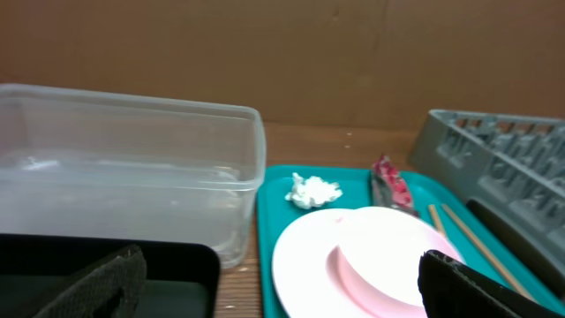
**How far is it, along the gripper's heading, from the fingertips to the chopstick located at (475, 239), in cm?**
21.8 cm

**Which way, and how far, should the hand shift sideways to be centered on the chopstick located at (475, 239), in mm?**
252 mm right

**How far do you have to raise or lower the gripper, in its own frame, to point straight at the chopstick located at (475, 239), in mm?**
186 mm down

